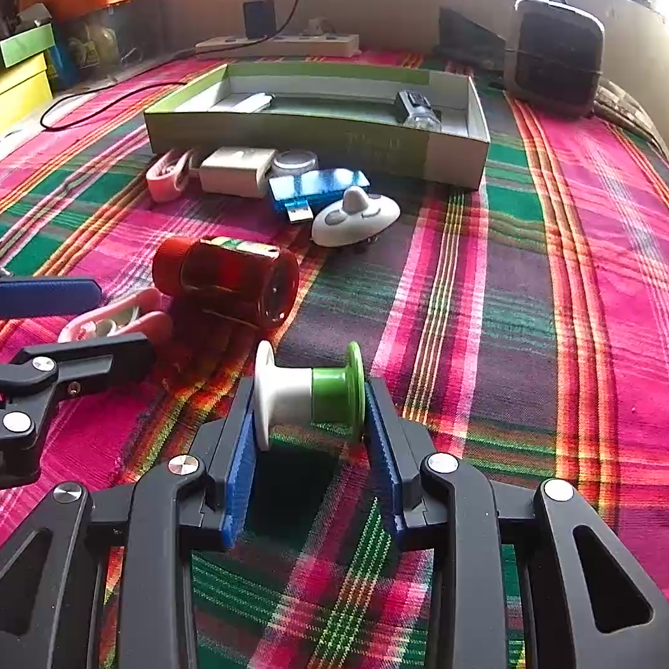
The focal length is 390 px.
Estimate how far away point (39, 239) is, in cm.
21.3
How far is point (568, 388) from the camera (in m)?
0.127
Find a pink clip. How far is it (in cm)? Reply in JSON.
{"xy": [135, 314], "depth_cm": 15.3}
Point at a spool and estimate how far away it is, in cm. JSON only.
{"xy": [286, 394], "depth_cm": 10.9}
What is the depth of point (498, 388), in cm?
13.2
